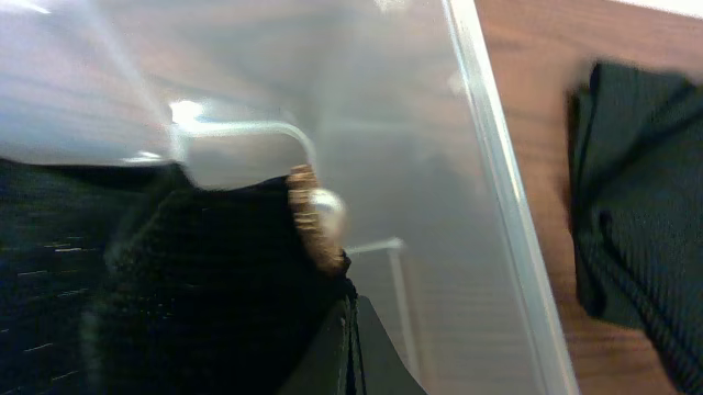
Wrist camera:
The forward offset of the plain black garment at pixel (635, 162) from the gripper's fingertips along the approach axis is 15.1 centimetres.
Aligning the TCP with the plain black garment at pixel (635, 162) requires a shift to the right.
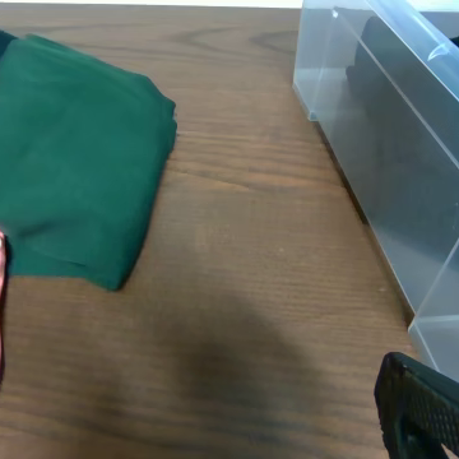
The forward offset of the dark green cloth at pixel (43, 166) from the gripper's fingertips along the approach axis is 15.9 centimetres.
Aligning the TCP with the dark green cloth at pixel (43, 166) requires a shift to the left.
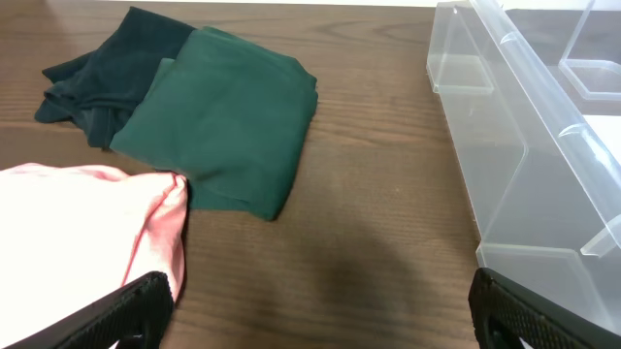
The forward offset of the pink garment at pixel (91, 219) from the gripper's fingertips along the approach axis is 9.6 centimetres.
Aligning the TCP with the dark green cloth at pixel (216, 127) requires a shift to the left.
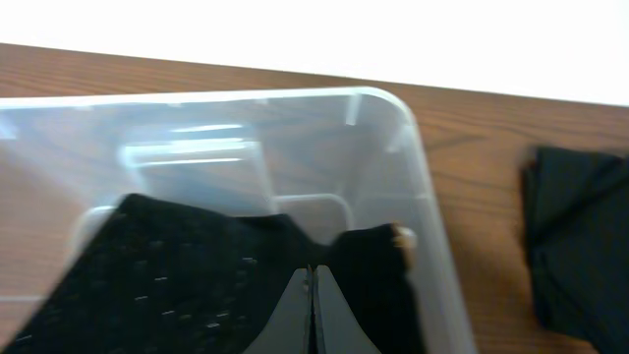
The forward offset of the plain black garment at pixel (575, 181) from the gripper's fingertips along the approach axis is 21.5 centimetres.
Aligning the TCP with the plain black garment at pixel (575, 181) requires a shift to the right.
